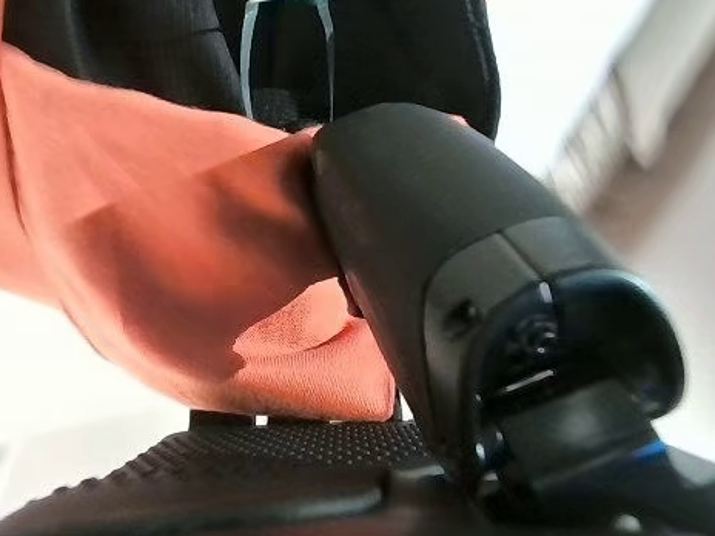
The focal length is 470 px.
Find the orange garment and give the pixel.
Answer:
(150,261)

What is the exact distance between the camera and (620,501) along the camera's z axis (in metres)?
0.052

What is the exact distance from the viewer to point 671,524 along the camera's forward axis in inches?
2.12

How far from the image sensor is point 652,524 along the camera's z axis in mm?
53

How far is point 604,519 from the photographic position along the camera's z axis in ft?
0.174
